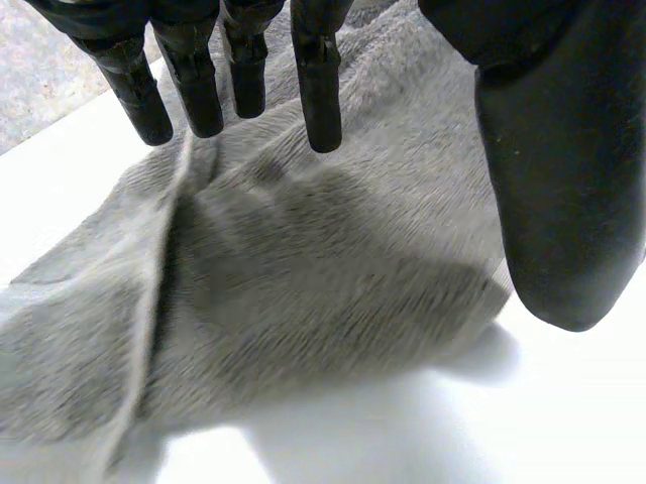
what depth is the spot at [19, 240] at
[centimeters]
About 41.5 centimeters from the camera.
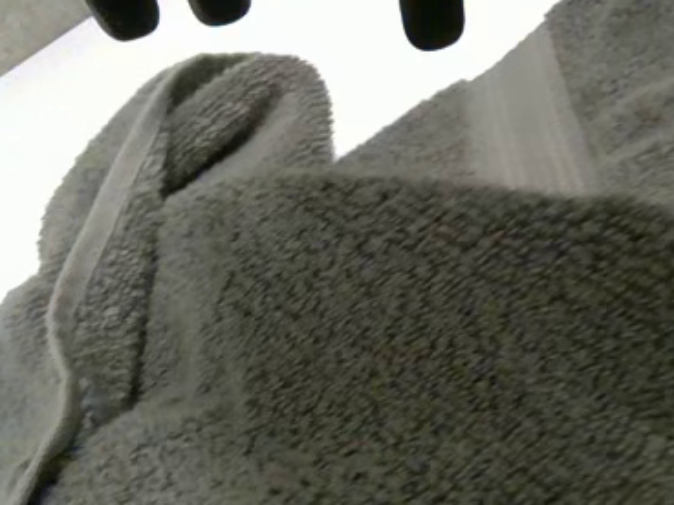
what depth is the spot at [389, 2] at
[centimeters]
About 48.2 centimeters from the camera.
